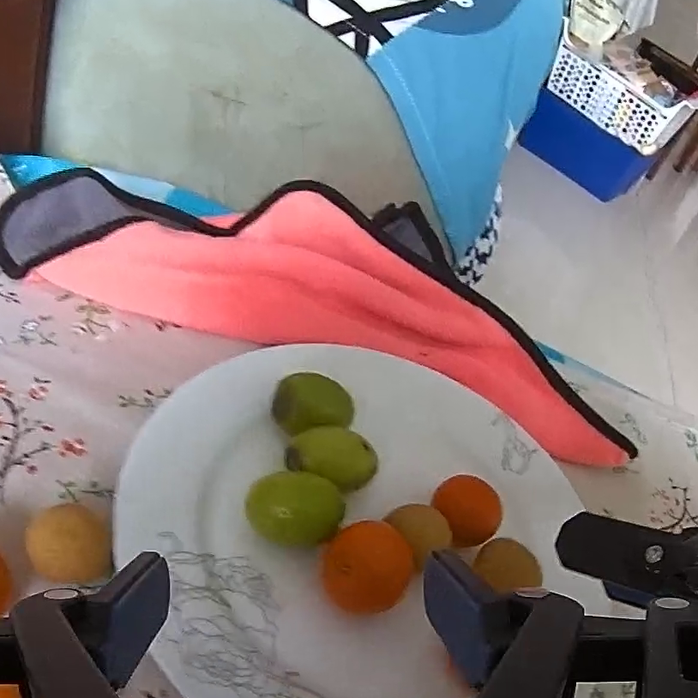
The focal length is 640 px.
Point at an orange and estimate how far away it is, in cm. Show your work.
Location: (367, 562)
Edges: (368, 521), (368, 613)
Span in the image = 613 − 521 = 92 px
True span ≈ 3.2 cm
Distance = focal length × true span ÷ span in the image = 640 × 3.2 ÷ 92 = 22.3 cm
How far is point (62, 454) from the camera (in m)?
0.241
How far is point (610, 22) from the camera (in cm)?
126.2
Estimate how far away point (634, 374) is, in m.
1.039
